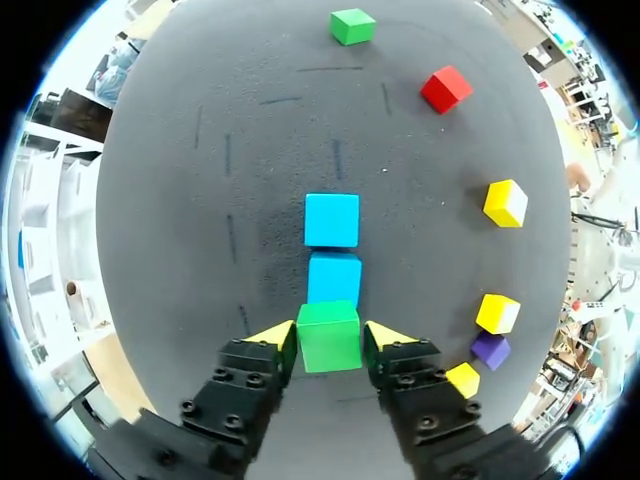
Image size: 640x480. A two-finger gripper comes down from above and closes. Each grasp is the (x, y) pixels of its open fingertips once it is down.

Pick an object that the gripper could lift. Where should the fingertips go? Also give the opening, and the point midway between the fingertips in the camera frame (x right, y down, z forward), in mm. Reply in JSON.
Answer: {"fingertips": [[291, 220], [368, 221]], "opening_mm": 52, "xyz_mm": [0, -16, 141]}

